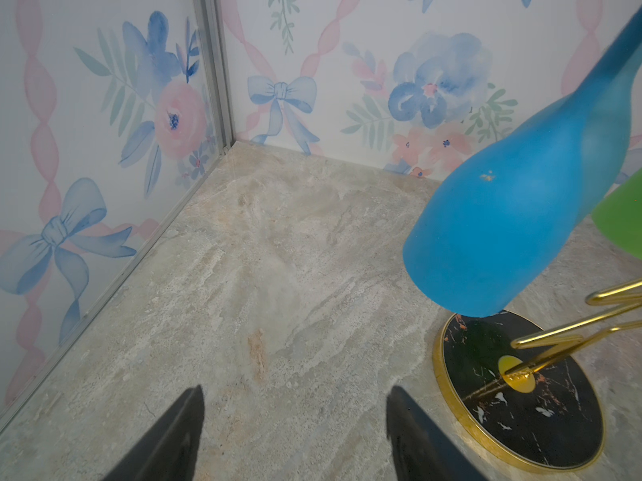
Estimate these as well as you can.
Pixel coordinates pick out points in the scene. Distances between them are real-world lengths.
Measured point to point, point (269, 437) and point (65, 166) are 13.8 inches apart.
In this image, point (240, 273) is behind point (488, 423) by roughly 3.7 inches.
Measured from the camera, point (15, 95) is 8.7 inches away.
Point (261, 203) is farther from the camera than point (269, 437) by 8.2 inches.
